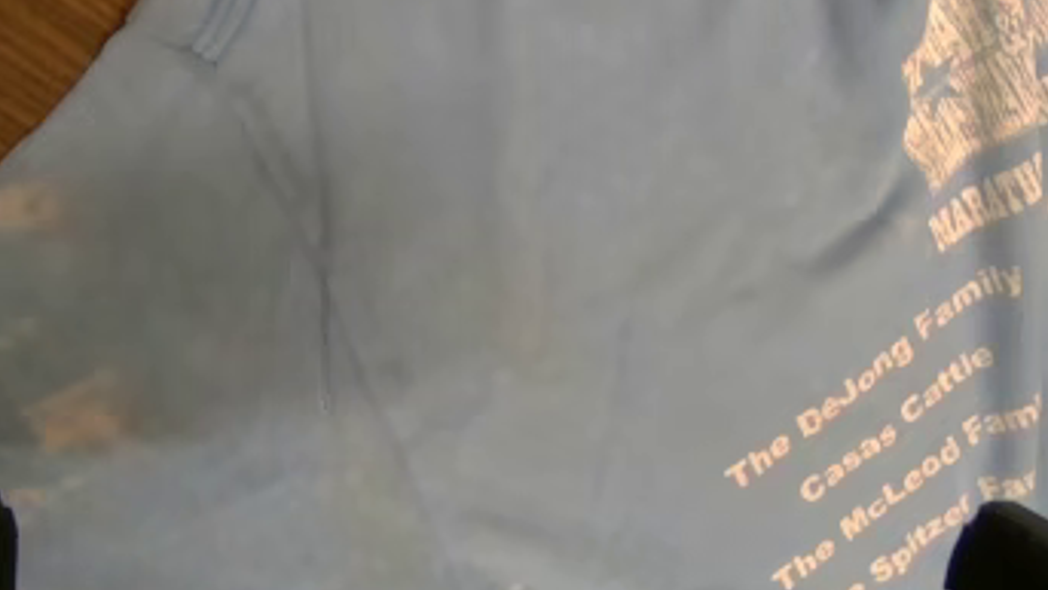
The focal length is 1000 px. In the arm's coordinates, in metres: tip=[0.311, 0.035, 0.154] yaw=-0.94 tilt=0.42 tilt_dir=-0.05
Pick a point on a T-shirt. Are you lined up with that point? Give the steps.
T-shirt: at (740, 157)
Going straight down, the gripper lands at: (310, 237)
Offset right in the picture ≈ 0.117 m
Offset up in the picture ≈ 0.019 m
Picture right, in the arm's axes = (cos(yaw), sin(yaw)) = (cos(-0.94), sin(-0.94)) = (0.590, -0.808)
Picture up, in the arm's axes = (-sin(yaw), cos(yaw)) = (0.808, 0.590)
Move = offset right × picture right + offset up × picture up = 0.117 × (0.590, -0.808) + 0.019 × (0.808, 0.590) = (0.084, -0.083) m
Target = tip + move = (0.311, 0.035) + (0.084, -0.083) = (0.395, -0.048) m
Length of the move = √(0.084² + (-0.083)²) = 0.118 m
Lined up (within 0.02 m)? 0.118 ≥ 0.02, so no
